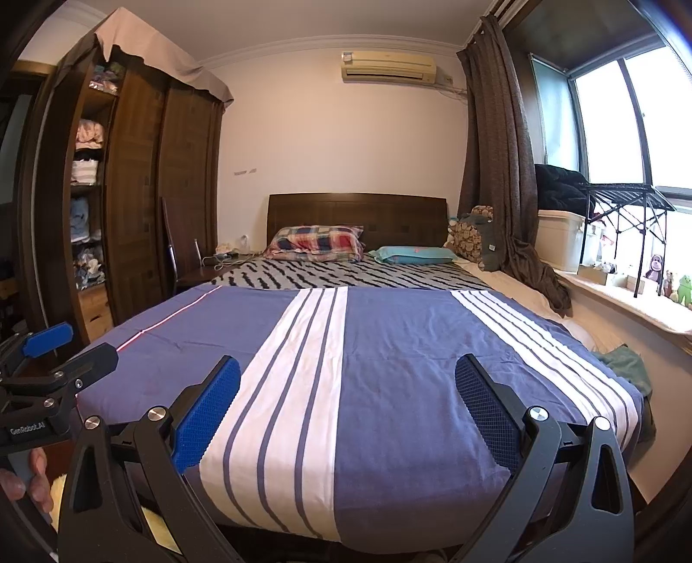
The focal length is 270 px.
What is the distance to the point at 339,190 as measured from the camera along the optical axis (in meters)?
2.107

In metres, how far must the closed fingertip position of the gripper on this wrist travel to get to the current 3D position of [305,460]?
0.265

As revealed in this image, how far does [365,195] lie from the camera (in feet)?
6.746

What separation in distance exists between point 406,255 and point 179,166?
1.812 metres

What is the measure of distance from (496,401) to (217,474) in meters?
0.386

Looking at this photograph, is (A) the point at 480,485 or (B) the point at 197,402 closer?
(B) the point at 197,402

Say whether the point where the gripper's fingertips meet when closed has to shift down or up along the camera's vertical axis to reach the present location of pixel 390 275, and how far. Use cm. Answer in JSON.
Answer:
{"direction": "up", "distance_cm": 9.2}

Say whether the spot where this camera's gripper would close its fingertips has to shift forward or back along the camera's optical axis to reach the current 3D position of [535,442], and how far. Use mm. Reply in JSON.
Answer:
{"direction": "back", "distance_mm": 78}

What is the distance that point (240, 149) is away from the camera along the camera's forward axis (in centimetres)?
206.1

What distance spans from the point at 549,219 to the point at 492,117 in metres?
0.817

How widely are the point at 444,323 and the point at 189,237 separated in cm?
189.0

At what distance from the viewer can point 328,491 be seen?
270mm

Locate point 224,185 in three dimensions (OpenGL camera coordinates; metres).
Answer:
(-1.107, 0.921, -2.152)

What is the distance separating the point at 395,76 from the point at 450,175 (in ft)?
3.290

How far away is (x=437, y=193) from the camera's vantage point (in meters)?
2.052

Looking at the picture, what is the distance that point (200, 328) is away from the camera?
2.280 ft

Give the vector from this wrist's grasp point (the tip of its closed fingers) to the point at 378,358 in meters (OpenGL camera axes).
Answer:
(0.072, -0.124, -0.444)

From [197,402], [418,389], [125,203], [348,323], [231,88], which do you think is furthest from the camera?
[231,88]

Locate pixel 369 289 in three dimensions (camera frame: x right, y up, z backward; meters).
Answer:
(0.100, -0.018, -1.116)

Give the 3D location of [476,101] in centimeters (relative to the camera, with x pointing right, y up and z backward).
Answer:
(105.3, 147.9, -157.1)

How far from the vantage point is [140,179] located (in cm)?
123.5

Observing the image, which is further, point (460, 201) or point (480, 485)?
point (460, 201)

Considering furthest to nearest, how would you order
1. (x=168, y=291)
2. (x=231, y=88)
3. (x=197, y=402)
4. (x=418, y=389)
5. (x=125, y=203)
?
(x=231, y=88) → (x=168, y=291) → (x=125, y=203) → (x=418, y=389) → (x=197, y=402)

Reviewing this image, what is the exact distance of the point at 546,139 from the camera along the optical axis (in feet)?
4.182

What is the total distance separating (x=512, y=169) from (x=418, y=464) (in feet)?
5.199

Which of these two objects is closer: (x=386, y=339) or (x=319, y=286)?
(x=386, y=339)

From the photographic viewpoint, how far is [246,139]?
2.036 m
